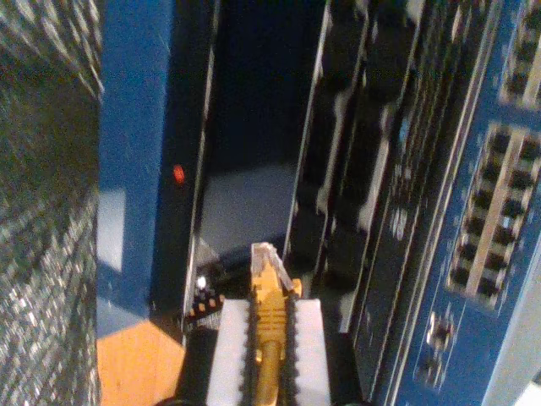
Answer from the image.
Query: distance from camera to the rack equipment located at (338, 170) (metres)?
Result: ~0.281 metres.
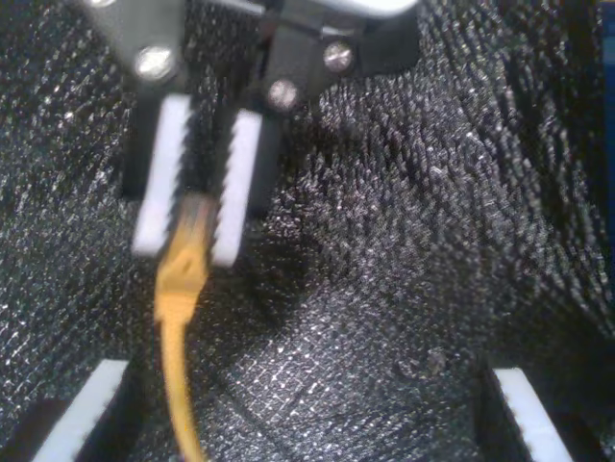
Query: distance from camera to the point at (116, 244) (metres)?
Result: ~0.429 metres.
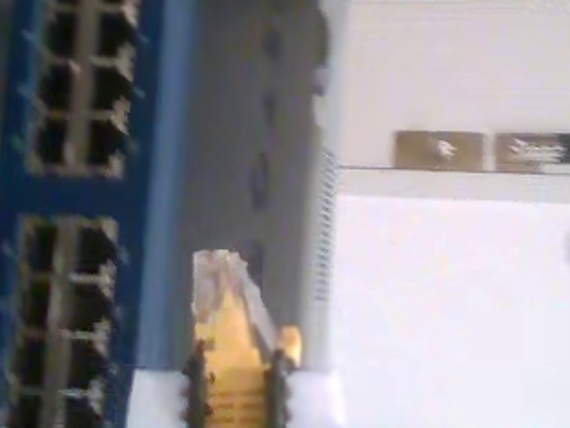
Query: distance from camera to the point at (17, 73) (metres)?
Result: ~0.290 metres.
